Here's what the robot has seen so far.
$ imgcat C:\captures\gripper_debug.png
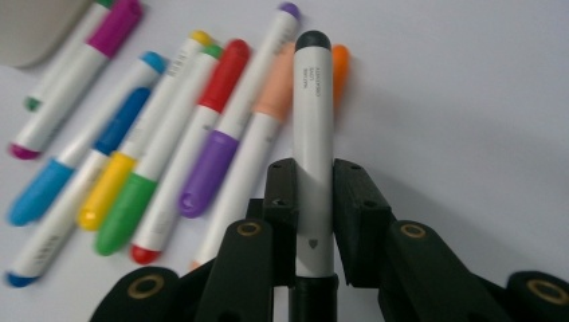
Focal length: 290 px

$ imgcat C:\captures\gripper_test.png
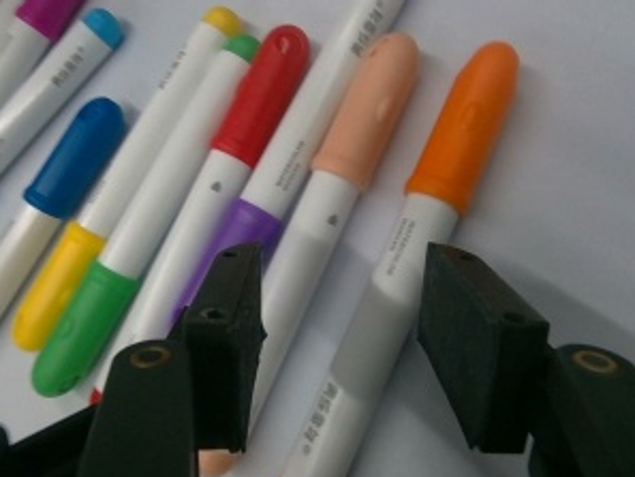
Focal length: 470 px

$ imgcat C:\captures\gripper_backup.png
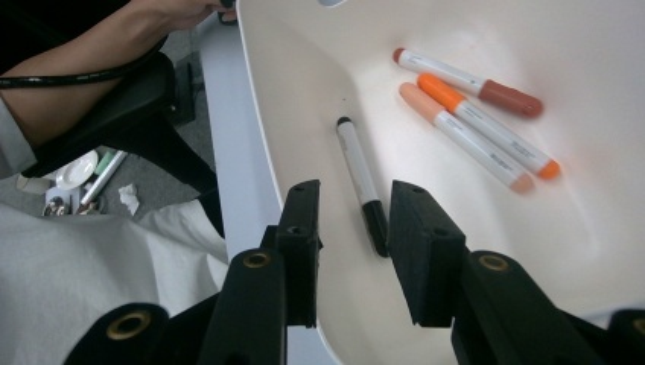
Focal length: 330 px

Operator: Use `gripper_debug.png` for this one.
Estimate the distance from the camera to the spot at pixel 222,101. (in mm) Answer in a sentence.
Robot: That's 171 mm.
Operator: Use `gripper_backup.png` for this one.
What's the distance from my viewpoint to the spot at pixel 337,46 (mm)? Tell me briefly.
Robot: Around 291 mm.
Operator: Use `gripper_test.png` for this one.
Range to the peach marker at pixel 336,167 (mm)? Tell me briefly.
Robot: Around 135 mm.
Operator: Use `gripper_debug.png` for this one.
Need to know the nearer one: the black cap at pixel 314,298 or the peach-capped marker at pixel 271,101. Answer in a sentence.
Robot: The black cap is the nearer one.
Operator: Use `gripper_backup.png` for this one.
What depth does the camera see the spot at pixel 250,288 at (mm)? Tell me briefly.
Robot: About 61 mm from the camera.
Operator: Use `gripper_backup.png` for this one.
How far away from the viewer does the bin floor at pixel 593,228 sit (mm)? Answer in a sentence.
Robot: The camera is 225 mm from the bin floor at pixel 593,228.
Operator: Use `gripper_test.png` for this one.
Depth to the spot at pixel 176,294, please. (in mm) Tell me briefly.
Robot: 141 mm, roughly.
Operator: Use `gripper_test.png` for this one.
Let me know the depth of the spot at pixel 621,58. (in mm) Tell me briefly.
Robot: Depth: 128 mm.
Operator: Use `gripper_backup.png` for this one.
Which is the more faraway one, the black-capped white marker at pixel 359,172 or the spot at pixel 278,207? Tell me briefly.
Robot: The spot at pixel 278,207.
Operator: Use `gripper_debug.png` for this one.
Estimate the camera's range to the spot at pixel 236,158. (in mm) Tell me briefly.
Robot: 159 mm.
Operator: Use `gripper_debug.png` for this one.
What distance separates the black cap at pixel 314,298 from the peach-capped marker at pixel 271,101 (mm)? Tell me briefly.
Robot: Approximately 108 mm.
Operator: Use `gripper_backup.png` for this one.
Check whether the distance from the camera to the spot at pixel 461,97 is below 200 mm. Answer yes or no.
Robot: no
